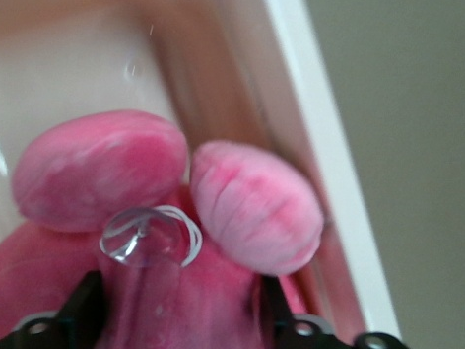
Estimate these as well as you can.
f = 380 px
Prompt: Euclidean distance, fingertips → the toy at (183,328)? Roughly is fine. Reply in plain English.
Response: Straight-line range from the fingertips to the toy at (183,328): 3 cm.

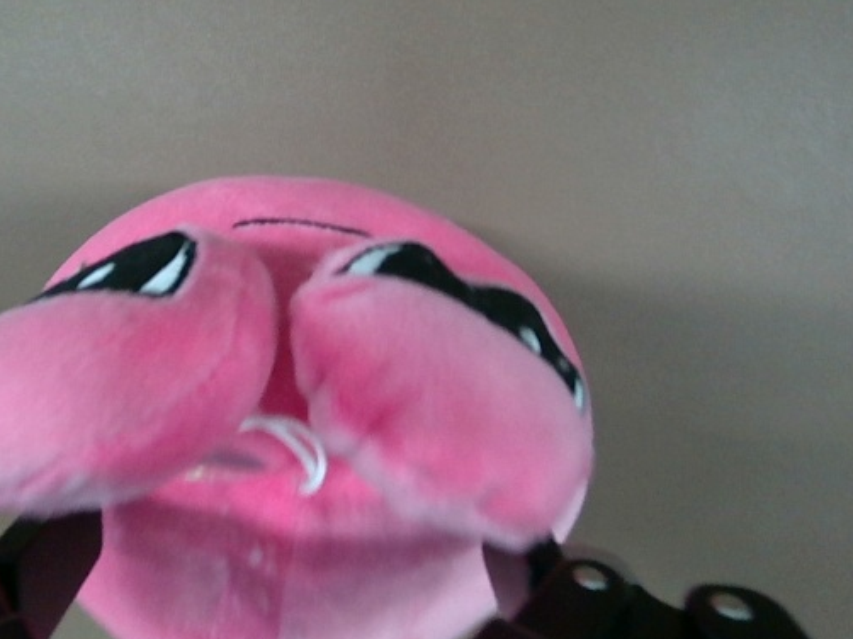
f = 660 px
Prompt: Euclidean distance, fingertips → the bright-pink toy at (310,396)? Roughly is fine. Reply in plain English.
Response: Straight-line range from the fingertips to the bright-pink toy at (310,396): 6 cm.

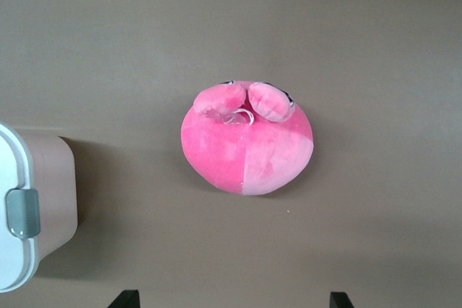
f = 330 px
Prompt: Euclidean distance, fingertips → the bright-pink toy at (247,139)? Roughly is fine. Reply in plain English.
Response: Straight-line range from the fingertips to the bright-pink toy at (247,139): 26 cm.

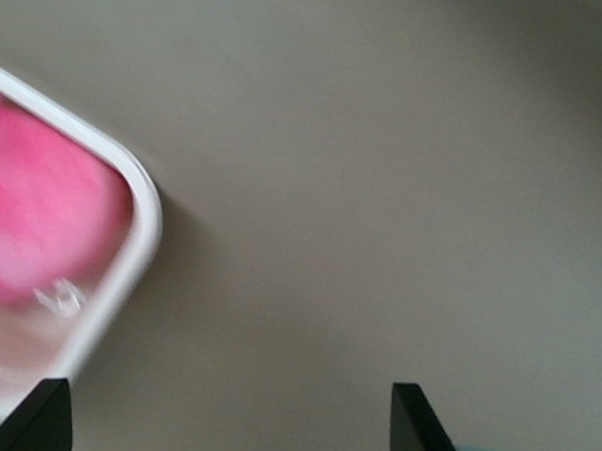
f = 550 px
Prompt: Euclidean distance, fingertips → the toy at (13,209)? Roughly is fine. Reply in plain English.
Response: Straight-line range from the fingertips to the toy at (13,209): 31 cm.

